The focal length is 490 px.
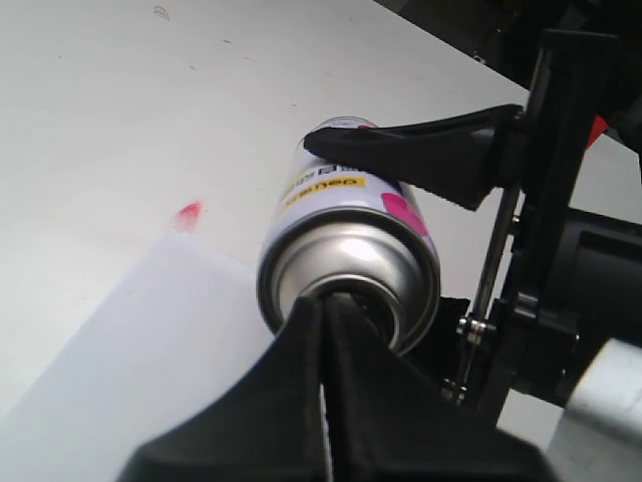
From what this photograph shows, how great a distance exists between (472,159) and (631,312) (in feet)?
0.221

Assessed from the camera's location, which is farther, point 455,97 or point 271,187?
point 455,97

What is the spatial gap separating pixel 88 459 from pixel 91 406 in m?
0.026

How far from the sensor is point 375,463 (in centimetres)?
5.2

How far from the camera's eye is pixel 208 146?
40.7 centimetres

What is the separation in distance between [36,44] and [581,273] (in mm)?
435

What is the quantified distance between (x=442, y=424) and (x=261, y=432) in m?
0.023

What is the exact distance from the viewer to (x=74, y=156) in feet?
1.168

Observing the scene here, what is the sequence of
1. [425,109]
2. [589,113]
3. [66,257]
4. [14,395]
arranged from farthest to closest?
[425,109] > [66,257] > [14,395] > [589,113]

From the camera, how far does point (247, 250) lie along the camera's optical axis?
35.7 centimetres

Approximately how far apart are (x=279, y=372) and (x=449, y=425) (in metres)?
0.029

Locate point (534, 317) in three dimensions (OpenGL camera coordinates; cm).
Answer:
(7.1, -3.3, -16.4)

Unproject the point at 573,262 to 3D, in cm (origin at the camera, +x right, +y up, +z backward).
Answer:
(8.3, -1.4, -16.3)

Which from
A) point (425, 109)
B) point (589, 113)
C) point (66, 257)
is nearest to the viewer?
point (589, 113)

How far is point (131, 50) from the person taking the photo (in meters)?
0.447

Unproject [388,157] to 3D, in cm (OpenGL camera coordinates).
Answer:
(2.5, 2.2, -17.4)

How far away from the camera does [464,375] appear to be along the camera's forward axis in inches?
7.68

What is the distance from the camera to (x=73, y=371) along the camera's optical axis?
0.879 feet

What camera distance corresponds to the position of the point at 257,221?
0.376 m

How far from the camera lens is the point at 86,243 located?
318 millimetres

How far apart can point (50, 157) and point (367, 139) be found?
0.267 m

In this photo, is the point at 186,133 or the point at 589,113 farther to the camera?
the point at 186,133

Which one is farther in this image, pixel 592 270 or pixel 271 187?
pixel 271 187
